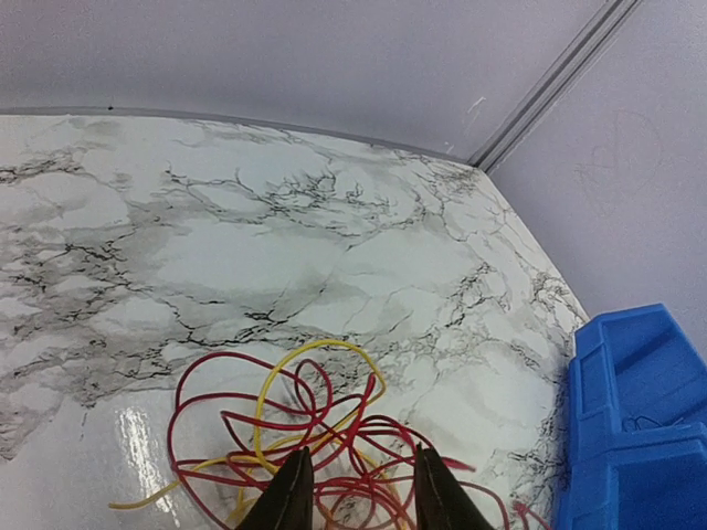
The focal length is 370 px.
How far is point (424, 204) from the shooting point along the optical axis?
1.233 ft

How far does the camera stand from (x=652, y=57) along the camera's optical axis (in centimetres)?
35.9

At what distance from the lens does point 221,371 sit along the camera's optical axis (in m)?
0.170

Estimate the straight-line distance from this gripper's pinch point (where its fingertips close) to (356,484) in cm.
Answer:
9.1

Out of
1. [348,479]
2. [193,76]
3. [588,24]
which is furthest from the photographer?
[588,24]

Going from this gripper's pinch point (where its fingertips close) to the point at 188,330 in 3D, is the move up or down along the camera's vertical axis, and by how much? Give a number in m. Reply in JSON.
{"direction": "up", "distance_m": 0.024}

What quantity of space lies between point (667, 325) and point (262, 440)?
1.173 ft

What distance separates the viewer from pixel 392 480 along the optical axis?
0.177 meters

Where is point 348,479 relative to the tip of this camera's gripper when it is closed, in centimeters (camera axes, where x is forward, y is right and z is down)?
(7.4, -0.7, 5.0)

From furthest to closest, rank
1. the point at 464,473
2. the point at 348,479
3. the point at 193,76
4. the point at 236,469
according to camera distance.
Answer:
the point at 193,76 → the point at 464,473 → the point at 348,479 → the point at 236,469

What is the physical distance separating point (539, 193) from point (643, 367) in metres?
0.323

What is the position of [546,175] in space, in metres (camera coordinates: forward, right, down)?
(0.524, 0.292, -0.154)

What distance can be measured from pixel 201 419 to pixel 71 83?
0.920ft

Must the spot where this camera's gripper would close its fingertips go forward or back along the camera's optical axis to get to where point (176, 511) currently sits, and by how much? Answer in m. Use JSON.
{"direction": "forward", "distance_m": 0.026}

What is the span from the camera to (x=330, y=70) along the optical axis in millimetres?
337

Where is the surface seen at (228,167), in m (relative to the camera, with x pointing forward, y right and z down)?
(0.262, -0.099, -0.079)

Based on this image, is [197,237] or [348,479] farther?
[197,237]

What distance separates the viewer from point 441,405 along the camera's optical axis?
226 millimetres

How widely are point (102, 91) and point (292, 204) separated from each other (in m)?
0.196

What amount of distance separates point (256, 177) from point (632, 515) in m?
0.410

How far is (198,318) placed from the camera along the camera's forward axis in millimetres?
180

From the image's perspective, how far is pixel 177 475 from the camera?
0.129 m

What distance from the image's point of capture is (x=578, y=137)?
47.4cm

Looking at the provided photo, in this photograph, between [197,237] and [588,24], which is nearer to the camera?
[197,237]

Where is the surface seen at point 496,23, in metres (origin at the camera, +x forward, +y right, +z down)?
(0.357, 0.162, -0.297)

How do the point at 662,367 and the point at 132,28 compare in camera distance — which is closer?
the point at 132,28

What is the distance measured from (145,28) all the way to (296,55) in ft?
0.467
